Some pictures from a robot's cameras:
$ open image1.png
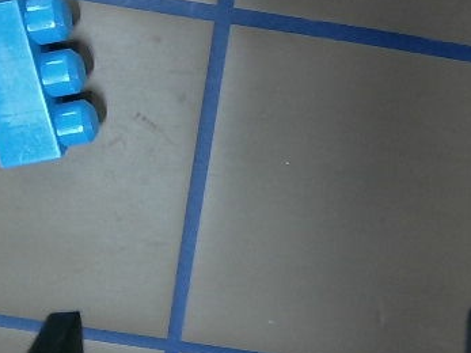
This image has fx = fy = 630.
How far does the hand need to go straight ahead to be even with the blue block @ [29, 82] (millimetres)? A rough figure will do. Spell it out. one hundred ninety-nine millimetres
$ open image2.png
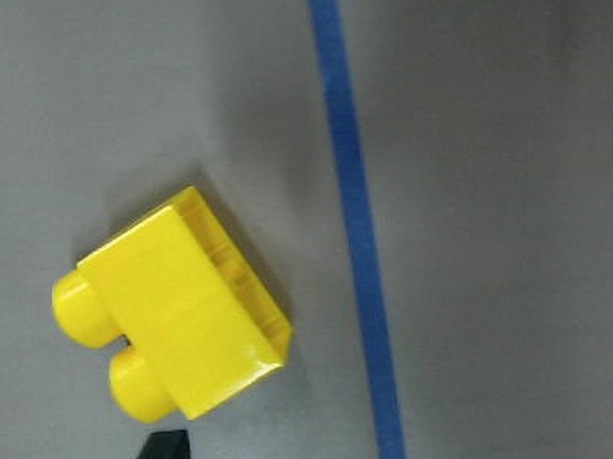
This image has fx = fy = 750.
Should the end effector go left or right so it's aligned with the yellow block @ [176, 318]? left
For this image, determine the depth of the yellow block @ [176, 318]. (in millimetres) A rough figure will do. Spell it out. two hundred thirty-eight millimetres
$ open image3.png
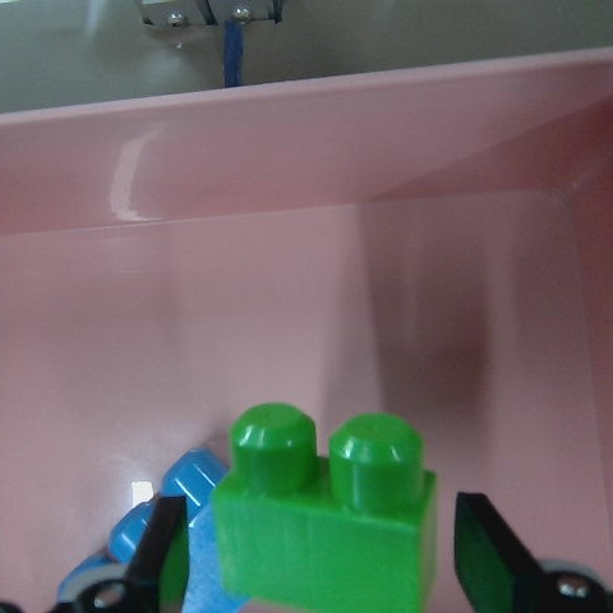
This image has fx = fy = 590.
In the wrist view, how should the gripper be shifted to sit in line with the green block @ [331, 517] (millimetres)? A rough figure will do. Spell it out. right: two millimetres, then up: eight millimetres
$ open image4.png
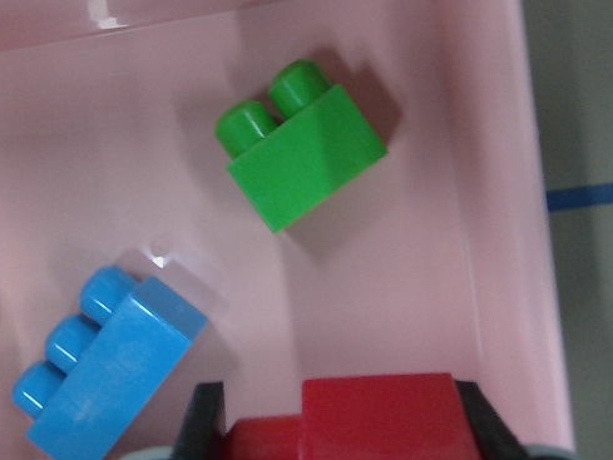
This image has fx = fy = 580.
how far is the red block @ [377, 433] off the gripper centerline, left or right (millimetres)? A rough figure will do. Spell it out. right: seven millimetres
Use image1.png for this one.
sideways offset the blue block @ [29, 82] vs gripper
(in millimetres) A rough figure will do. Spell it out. left: one hundred twenty-six millimetres
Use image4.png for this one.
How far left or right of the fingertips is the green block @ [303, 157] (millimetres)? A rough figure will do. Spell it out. left: seven millimetres
